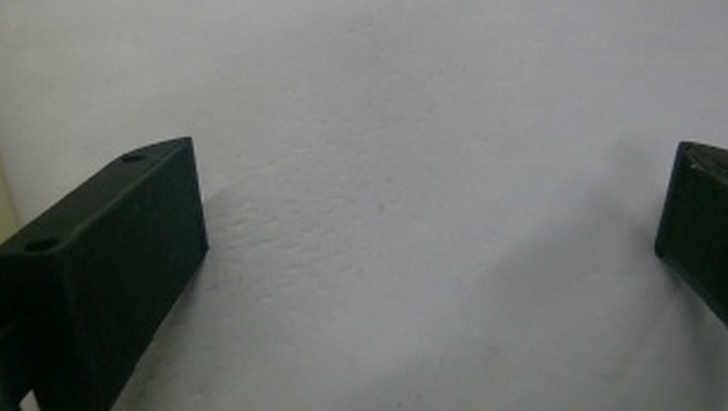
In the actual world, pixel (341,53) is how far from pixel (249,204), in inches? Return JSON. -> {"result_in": 1.6}
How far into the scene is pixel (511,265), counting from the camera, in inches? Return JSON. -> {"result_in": 3.9}
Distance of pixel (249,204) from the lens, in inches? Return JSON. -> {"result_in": 4.1}
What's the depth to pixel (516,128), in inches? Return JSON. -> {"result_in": 4.3}
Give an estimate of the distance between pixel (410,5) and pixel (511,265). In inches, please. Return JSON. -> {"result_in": 2.7}
